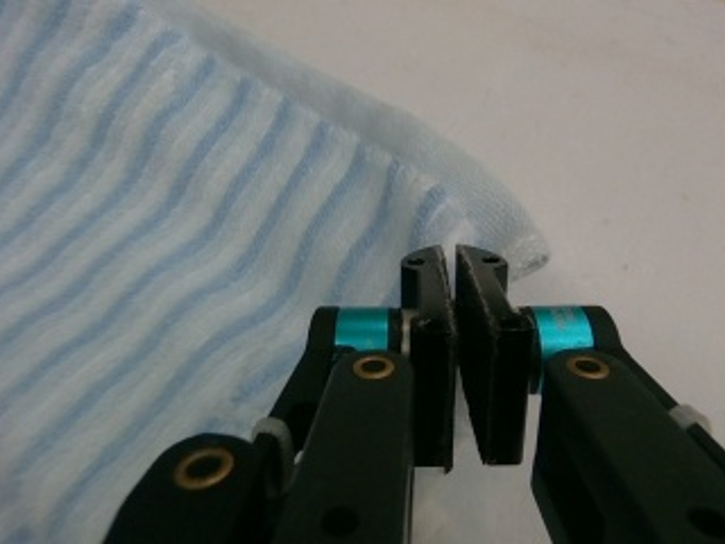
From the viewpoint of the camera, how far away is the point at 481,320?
7.9 centimetres

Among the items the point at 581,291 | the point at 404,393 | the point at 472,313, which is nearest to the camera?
the point at 404,393

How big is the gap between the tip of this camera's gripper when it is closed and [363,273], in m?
0.031

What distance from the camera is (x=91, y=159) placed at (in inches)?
7.57

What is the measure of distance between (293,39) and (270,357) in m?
0.182

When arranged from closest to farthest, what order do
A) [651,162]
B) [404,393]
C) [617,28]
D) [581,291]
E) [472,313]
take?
[404,393], [472,313], [581,291], [651,162], [617,28]

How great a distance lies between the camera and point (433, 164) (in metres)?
0.144

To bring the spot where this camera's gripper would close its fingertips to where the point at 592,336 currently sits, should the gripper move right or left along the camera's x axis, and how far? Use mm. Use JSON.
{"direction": "right", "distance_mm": 19}

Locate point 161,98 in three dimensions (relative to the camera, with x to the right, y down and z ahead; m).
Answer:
(-0.076, -0.066, 0.192)

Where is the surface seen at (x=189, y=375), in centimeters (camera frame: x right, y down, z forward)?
(-4.3, 2.6, 12.7)

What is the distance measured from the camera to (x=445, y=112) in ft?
0.670

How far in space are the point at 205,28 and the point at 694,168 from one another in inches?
7.55

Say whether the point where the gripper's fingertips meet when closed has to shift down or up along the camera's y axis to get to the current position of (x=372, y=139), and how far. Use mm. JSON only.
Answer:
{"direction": "up", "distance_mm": 49}

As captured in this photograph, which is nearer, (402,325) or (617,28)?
(402,325)

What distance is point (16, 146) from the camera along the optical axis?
0.205 metres

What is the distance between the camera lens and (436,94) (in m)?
0.211

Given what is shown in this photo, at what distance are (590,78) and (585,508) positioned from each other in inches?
7.69

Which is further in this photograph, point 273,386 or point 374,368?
point 273,386

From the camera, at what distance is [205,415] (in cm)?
11.7

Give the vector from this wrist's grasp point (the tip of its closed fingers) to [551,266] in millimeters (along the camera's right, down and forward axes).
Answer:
(45, -8, 47)

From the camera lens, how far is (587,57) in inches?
8.26

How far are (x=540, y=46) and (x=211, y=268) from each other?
0.175m

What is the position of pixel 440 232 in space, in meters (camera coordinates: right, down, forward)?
(0.022, -0.011, 0.133)

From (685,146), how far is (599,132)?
31 mm

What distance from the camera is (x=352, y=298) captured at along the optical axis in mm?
133

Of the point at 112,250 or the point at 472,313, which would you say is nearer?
the point at 472,313

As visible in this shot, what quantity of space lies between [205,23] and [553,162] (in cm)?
14.5
